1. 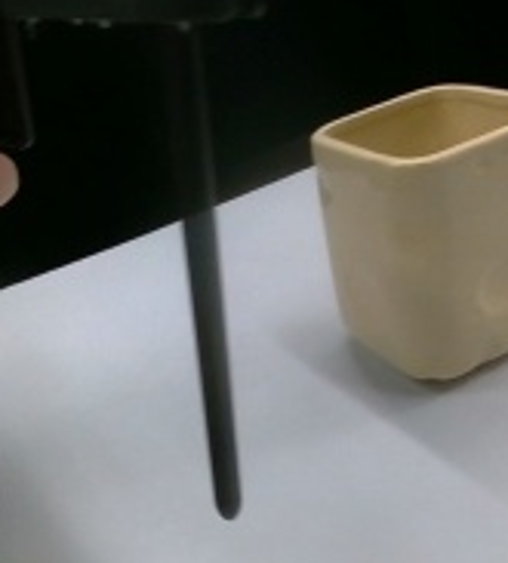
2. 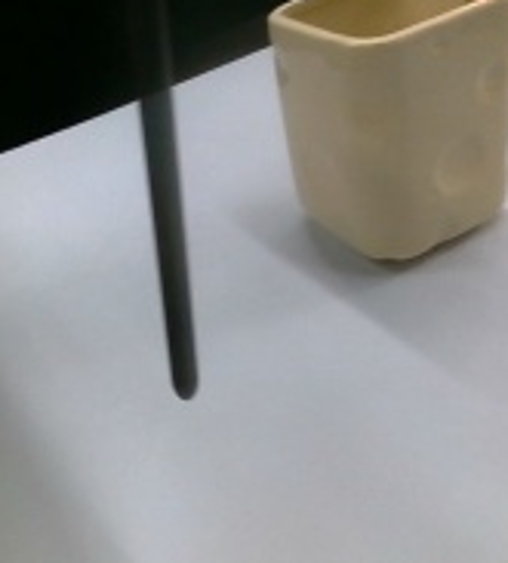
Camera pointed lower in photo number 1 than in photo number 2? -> No.
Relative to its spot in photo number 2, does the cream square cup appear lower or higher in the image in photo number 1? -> Lower.
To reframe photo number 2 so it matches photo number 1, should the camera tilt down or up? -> Up.
